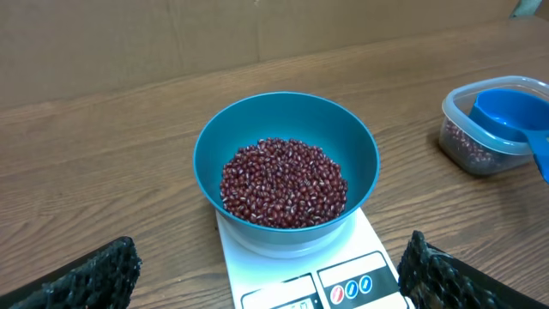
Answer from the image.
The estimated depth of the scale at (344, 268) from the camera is 0.26 metres.
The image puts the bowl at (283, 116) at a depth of 0.32 metres.
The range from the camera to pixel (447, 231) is 0.31 metres.
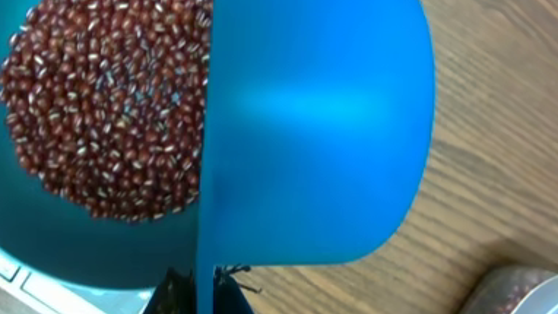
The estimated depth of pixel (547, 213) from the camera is 0.34 metres.
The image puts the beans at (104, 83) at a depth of 0.23 metres.
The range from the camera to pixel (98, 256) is 0.21 metres.
